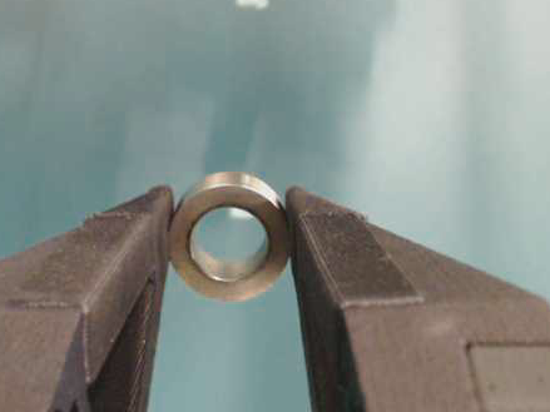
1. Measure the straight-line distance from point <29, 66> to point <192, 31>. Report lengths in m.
0.057 meters.
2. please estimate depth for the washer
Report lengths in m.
0.256 meters.
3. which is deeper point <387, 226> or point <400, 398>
Point <387, 226>.
